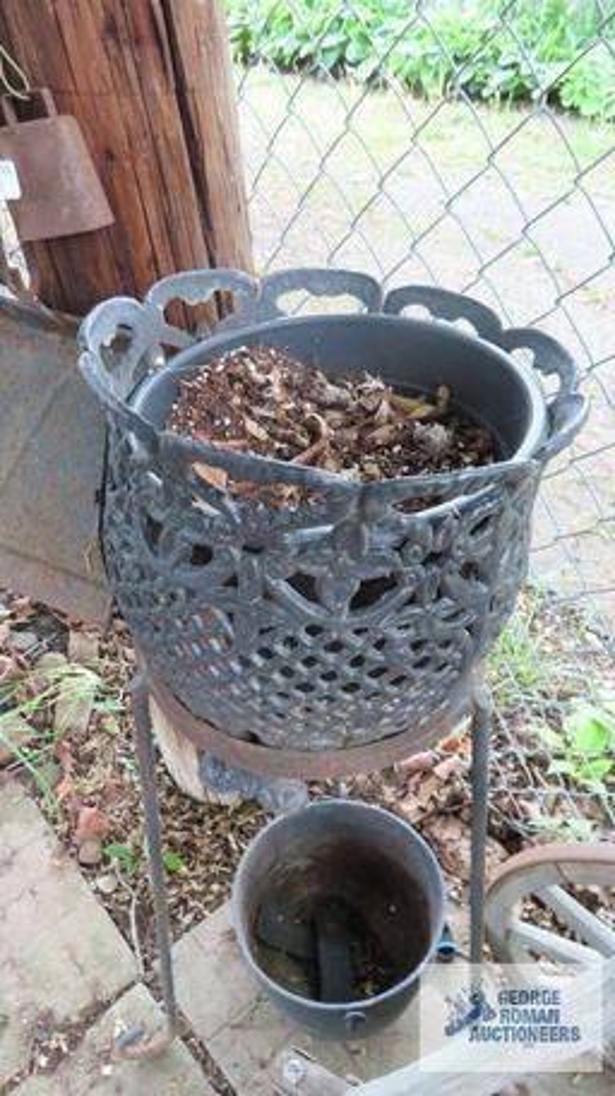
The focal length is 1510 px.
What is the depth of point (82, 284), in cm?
140.6
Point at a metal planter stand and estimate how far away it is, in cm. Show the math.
Position in the image: (327, 566)
Opposite edges: (154, 1049), (342, 277)
Size in pixels = sqrt((342 - 154)**2 + (1049 - 277)**2) = 795 px
Actual size ~ 54.5 cm
Depth = focal length * actual size / size in pixels = 1510 * 54.5 / 795 = 103.5 cm
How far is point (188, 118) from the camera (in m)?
1.284
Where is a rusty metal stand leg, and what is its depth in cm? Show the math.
Position in the image: (152, 871)
Opposite edges: (142, 674), (162, 1049)
Size in pixels = sqrt((162 - 142)**2 + (1049 - 674)**2) = 376 px
Actual size ~ 30.1 cm
Depth = focal length * actual size / size in pixels = 1510 * 30.1 / 376 = 120.9 cm
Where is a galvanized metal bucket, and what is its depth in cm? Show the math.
Position in the image: (325, 883)
Opposite edges: (330, 1037), (344, 801)
Size in pixels = sqrt((344 - 330)**2 + (1037 - 801)**2) = 236 px
Actual size ~ 21.6 cm
Depth = focal length * actual size / size in pixels = 1510 * 21.6 / 236 = 138.2 cm
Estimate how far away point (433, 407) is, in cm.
117.9
